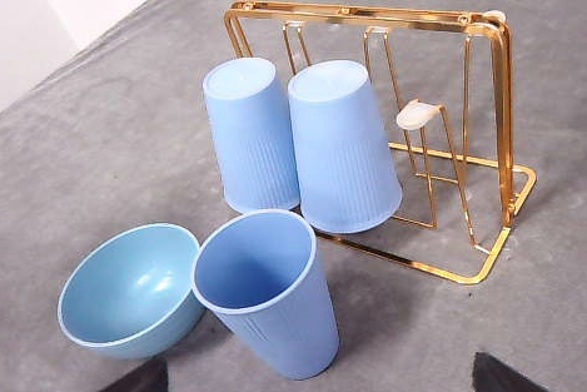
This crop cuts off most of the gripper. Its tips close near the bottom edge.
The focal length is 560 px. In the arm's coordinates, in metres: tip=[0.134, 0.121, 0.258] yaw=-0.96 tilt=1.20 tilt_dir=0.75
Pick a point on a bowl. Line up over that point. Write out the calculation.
Bowl: pixel (128, 303)
Going straight down, the gripper lands: below the picture
Gap right in the picture ≈ -0.242 m
Gap up in the picture ≈ 0.247 m
Picture right, in the arm's axes = (cos(yaw), sin(yaw)) = (cos(-0.96), sin(-0.96)) = (0.574, -0.819)
Picture up, in the arm's axes = (-sin(yaw), cos(yaw)) = (0.819, 0.574)
Move = gap right × picture right + gap up × picture up = -0.242 × (0.574, -0.819) + 0.247 × (0.819, 0.574) = (0.063, 0.340) m
Goal = tip + move = (0.134, 0.121) + (0.063, 0.340) = (0.197, 0.461) m
Length of the move = √(0.063² + 0.340²) = 0.346 m
Lined up before the move (within 0.02 m)? 0.346 ≥ 0.02, so no
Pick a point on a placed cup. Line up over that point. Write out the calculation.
Placed cup: pixel (255, 274)
Going straight down, the gripper lands: below the picture
Gap right in the picture ≈ -0.103 m
Gap up in the picture ≈ 0.205 m
Picture right, in the arm's axes = (cos(yaw), sin(yaw)) = (cos(-0.96), sin(-0.96)) = (0.574, -0.819)
Picture up, in the arm's axes = (-sin(yaw), cos(yaw)) = (0.819, 0.574)
Move = gap right × picture right + gap up × picture up = -0.103 × (0.574, -0.819) + 0.205 × (0.819, 0.574) = (0.109, 0.202) m
Goal = tip + move = (0.134, 0.121) + (0.109, 0.202) = (0.243, 0.323) m
Length of the move = √(0.109² + 0.202²) = 0.230 m
Lined up before the move (within 0.02 m)? 0.230 ≥ 0.02, so no
